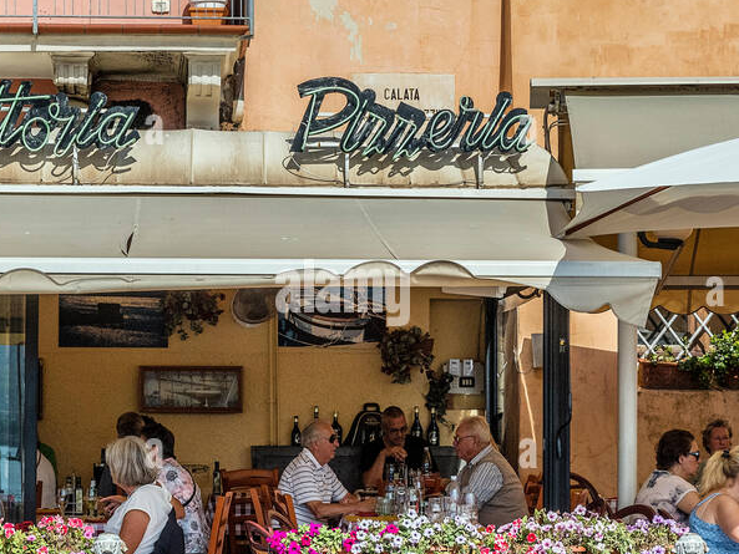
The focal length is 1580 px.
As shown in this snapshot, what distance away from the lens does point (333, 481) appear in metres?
10.6

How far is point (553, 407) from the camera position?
375 inches

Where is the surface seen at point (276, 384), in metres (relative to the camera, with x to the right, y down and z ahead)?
(-0.88, 1.01, 14.90)

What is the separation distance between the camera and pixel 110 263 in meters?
8.19

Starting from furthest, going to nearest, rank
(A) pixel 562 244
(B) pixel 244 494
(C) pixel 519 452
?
(C) pixel 519 452 > (B) pixel 244 494 > (A) pixel 562 244

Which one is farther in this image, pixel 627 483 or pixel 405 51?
pixel 405 51

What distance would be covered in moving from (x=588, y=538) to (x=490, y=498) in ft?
6.14

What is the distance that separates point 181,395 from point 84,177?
5.12m

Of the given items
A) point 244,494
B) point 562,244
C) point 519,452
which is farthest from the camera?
point 519,452

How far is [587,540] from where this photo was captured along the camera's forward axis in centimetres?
774

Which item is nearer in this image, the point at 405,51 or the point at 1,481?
the point at 1,481

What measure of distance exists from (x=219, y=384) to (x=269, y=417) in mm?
566

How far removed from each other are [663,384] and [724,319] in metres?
0.83

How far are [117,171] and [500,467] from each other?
3.02 meters

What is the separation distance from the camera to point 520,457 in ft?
45.7

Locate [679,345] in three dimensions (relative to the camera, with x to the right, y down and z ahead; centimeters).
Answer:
(269, 60, 1378)

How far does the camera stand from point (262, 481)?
508 inches

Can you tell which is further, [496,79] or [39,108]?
[496,79]

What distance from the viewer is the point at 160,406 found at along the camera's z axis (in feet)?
48.3

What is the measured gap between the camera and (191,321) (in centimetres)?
1474

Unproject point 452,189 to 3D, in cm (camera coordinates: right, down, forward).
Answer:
(52, -54, 995)

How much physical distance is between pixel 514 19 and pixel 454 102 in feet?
3.00

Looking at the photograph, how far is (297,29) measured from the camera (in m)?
14.5
